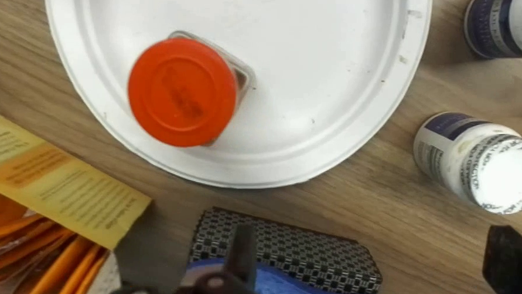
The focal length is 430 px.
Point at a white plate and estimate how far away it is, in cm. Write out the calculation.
Location: (321, 24)
Opposite edges: (70, 77), (412, 77)
Size in the image = 412 - 70 = 342 px
True size ≈ 20.3 cm
Depth = focal length * true size / size in the image = 430 * 20.3 / 342 = 25.5 cm
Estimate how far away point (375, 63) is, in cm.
26.8
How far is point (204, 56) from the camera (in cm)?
16.9
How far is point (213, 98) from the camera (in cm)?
17.3
